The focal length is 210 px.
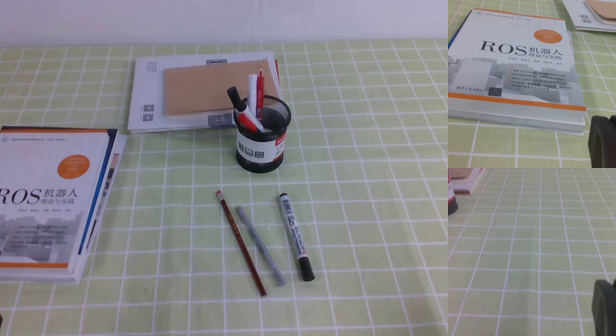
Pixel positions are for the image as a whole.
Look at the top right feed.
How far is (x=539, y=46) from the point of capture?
0.348 metres

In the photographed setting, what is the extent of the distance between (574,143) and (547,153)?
0.034 metres

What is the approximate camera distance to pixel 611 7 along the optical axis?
53.4cm

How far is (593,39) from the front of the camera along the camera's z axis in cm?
45.0

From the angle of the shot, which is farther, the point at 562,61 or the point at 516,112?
the point at 562,61

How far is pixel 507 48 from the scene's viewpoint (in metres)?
0.338

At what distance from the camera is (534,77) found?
284 millimetres

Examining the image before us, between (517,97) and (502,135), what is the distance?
0.049 metres

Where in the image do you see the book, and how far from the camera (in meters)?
[503,70], 0.291 meters

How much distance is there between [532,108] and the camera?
248mm

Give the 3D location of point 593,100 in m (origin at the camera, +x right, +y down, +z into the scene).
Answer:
(0.088, 0.024, 0.307)

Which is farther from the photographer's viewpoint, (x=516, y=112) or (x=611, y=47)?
(x=611, y=47)

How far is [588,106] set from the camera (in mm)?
297

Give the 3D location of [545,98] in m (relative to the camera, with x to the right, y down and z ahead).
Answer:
(0.016, 0.018, 0.254)

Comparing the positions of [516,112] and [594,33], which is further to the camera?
[594,33]

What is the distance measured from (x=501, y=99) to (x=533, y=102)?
0.038m

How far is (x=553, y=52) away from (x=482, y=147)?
0.179 meters

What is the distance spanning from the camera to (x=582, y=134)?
10.19 inches
